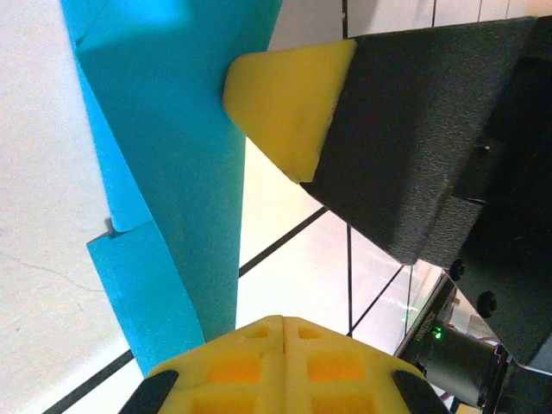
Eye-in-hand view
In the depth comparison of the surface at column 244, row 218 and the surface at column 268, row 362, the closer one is the surface at column 268, row 362.
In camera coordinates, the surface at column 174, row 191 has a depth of 9.5 centimeters.
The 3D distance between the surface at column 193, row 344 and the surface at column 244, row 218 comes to 4.5 centimeters.
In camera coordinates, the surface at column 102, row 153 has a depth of 7.8 centimeters.
